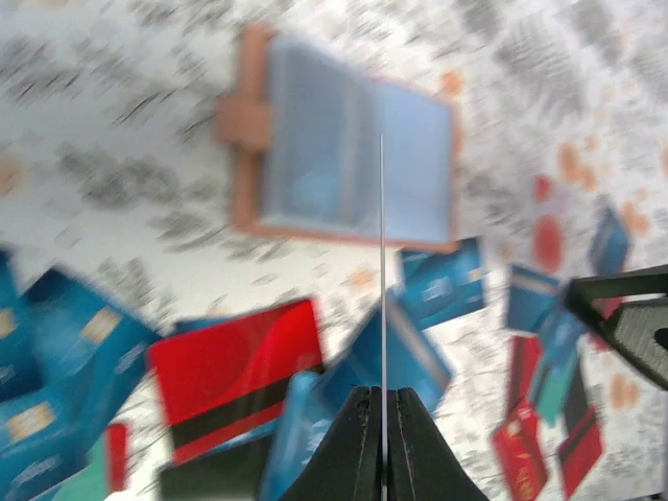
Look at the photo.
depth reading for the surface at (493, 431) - 0.330 m
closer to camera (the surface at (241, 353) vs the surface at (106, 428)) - The surface at (106, 428)
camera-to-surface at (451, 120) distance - 0.312 m
